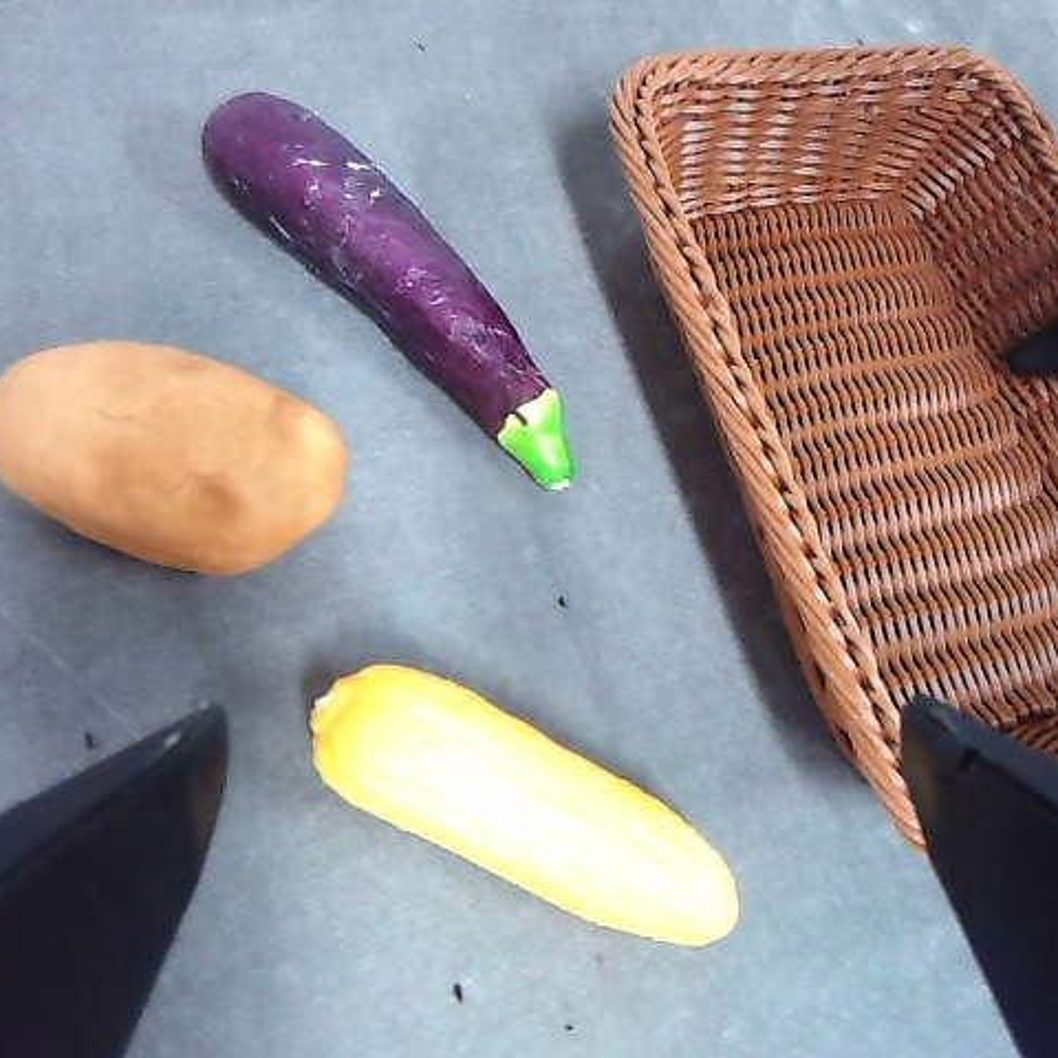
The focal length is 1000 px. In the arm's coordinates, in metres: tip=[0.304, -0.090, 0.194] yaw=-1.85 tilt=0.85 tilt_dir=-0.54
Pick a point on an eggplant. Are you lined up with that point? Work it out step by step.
Eggplant: pixel (283, 166)
Where the gripper would land if lowered straight down: (396, 893)
Gap right in the image ≈ -0.058 m
Gap up in the image ≈ 0.220 m
Image right, in the arm's axes = (cos(yaw), sin(yaw)) = (cos(-1.85), sin(-1.85)) = (-0.276, -0.961)
Image up, in the arm's axes = (-sin(yaw), cos(yaw)) = (0.961, -0.276)
Move = gap right × image right + gap up × image up = -0.058 × (-0.276, -0.961) + 0.220 × (0.961, -0.276) = (0.227, -0.005) m
Goal = tip + move = (0.304, -0.090) + (0.227, -0.005) = (0.531, -0.095) m
Length of the move = √(0.227² + (-0.005)²) = 0.227 m
Lined up (within 0.02 m)? 0.227 ≥ 0.02, so no
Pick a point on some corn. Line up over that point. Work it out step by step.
Corn: pixel (415, 750)
Where the gripper would land if lowered straight down: (396, 893)
Gap right in the image ≈ -0.003 m
Gap up in the image ≈ 0.031 m
Image right, in the arm's axes = (cos(yaw), sin(yaw)) = (cos(-1.85), sin(-1.85)) = (-0.276, -0.961)
Image up, in the arm's axes = (-sin(yaw), cos(yaw)) = (0.961, -0.276)
Move = gap right × image right + gap up × image up = -0.003 × (-0.276, -0.961) + 0.031 × (0.961, -0.276) = (0.031, -0.006) m
Goal = tip + move = (0.304, -0.090) + (0.031, -0.006) = (0.335, -0.096) m
Length of the move = √(0.031² + (-0.006)²) = 0.032 m
Lined up before moving (within 0.02 m)? 0.032 ≥ 0.02, so no
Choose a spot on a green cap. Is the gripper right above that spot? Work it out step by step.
Green cap: pixel (534, 435)
Where the gripper would land if lowered straight down: (396, 893)
Gap right in the image ≈ 0.032 m
Gap up in the image ≈ 0.145 m
Image right, in the arm's axes = (cos(yaw), sin(yaw)) = (cos(-1.85), sin(-1.85)) = (-0.276, -0.961)
Image up, in the arm's axes = (-sin(yaw), cos(yaw)) = (0.961, -0.276)
Move = gap right × image right + gap up × image up = 0.032 × (-0.276, -0.961) + 0.145 × (0.961, -0.276) = (0.131, -0.071) m
Goal = tip + move = (0.304, -0.090) + (0.131, -0.071) = (0.435, -0.161) m
Length of the move = √(0.131² + (-0.071)²) = 0.149 m
Lined up (within 0.02 m)? 0.149 ≥ 0.02, so no
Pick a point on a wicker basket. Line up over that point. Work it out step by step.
Wicker basket: pixel (1019, 549)
Where the gripper would land if lowered straight down: (396, 893)
Gap right in the image ≈ 0.234 m
Gap up in the image ≈ 0.132 m
Image right, in the arm's axes = (cos(yaw), sin(yaw)) = (cos(-1.85), sin(-1.85)) = (-0.276, -0.961)
Image up, in the arm's axes = (-sin(yaw), cos(yaw)) = (0.961, -0.276)
Move = gap right × image right + gap up × image up = 0.234 × (-0.276, -0.961) + 0.132 × (0.961, -0.276) = (0.062, -0.261) m
Goal = tip + move = (0.304, -0.090) + (0.062, -0.261) = (0.366, -0.351) m
Length of the move = √(0.062² + (-0.261)²) = 0.268 m
Lined up before moving (within 0.02 m)? 0.268 ≥ 0.02, so no
